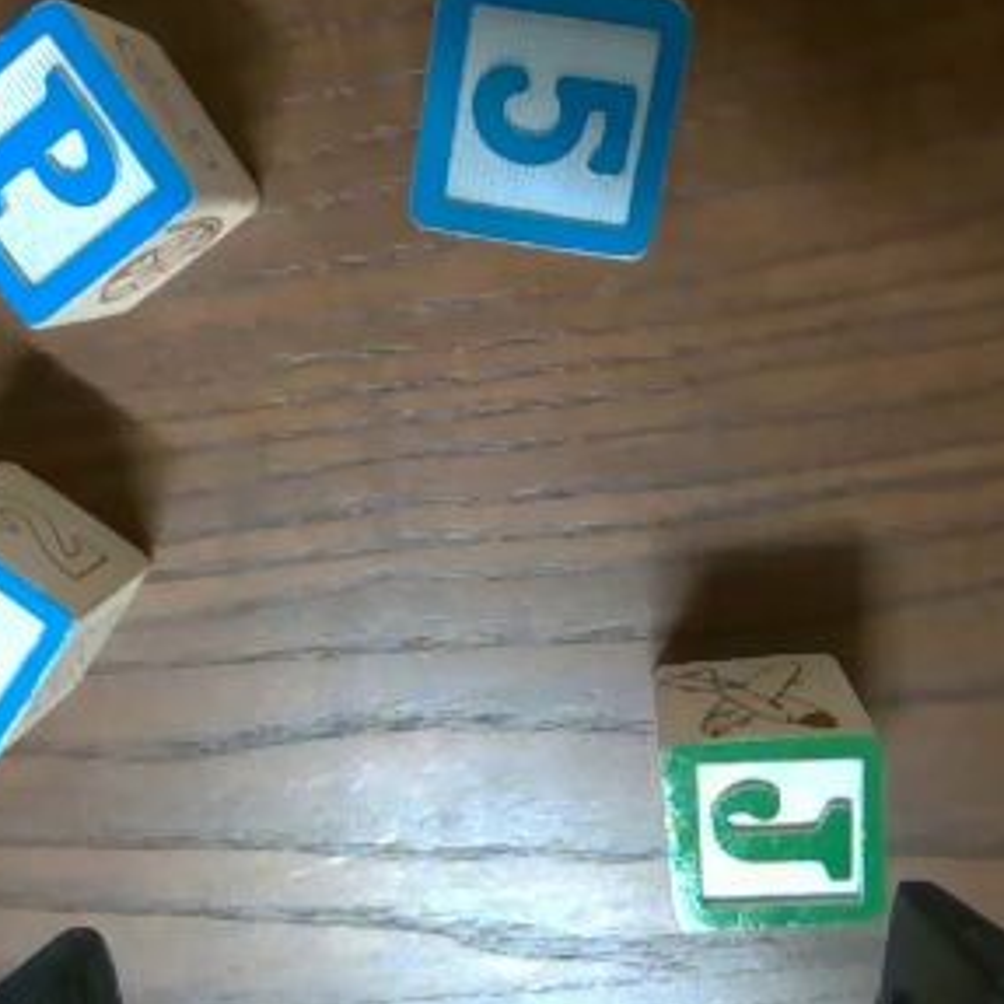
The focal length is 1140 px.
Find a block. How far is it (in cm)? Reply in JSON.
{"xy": [561, 54], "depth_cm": 13.3}
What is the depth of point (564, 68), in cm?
13.3
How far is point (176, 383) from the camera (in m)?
0.181
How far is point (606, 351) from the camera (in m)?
0.172
